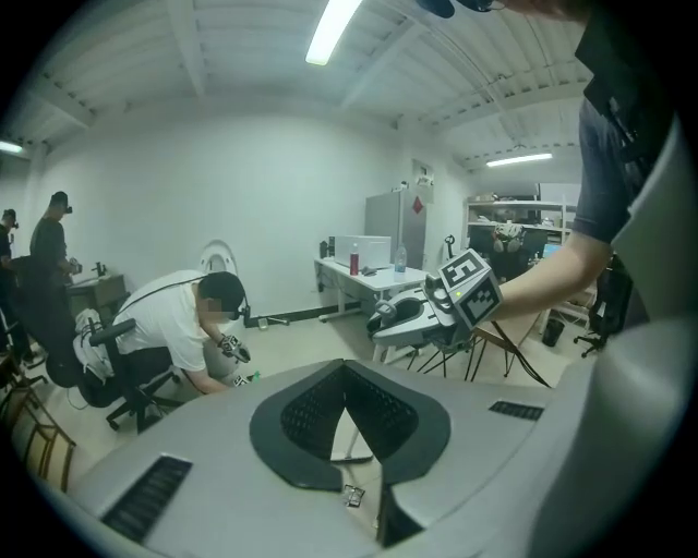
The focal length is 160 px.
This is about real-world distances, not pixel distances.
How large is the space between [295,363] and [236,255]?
47.75 inches

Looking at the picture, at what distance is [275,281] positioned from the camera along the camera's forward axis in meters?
1.763

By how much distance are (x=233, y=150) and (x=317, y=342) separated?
2.173 meters

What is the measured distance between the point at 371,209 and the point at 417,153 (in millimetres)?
1268

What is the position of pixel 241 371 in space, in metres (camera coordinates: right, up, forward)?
(-0.828, -0.796, 1.098)

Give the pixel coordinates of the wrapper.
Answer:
(352,496)

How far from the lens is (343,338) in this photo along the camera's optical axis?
166.8 cm

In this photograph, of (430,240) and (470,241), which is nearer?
(430,240)

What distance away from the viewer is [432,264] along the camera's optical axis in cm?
258.1

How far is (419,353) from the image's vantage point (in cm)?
137.7

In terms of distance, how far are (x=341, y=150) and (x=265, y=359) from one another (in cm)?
239.3

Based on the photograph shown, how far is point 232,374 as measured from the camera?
104.6cm

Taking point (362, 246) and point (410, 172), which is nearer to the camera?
point (362, 246)

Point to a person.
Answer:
[180,326]

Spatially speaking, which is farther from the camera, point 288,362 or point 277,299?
point 277,299

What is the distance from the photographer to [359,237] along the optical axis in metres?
1.198

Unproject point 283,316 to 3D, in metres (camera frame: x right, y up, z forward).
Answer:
(-0.724, -0.517, 1.873)

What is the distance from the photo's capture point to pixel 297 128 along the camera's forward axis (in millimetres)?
1468

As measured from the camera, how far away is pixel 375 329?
0.263 metres
